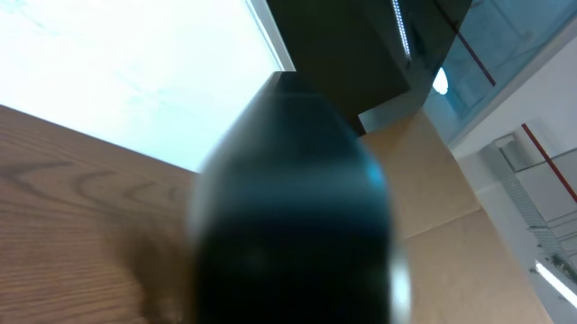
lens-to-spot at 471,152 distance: 318.0 cm.
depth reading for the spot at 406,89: 113.5 cm.
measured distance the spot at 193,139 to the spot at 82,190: 27.5 cm.
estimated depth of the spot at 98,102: 45.7 cm.
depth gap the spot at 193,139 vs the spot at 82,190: 23.8 cm.
